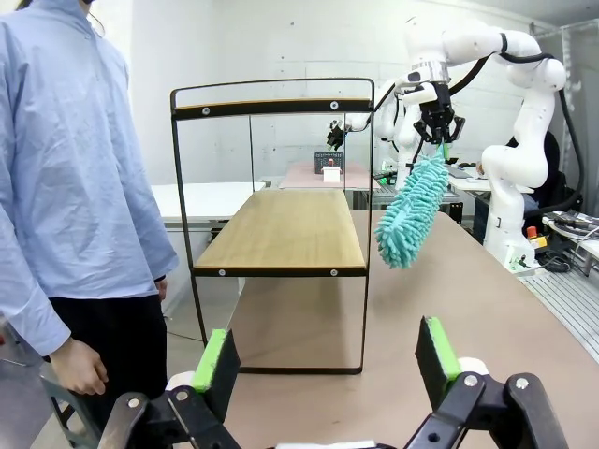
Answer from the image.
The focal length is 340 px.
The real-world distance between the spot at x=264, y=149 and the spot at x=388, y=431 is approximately 3.47 m.
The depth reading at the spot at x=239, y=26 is 3.15 m.
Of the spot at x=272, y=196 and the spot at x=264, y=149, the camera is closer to the spot at x=272, y=196.
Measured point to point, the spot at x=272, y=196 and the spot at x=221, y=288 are 2.02 m apart.
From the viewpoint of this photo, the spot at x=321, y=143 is 3.56 m away.
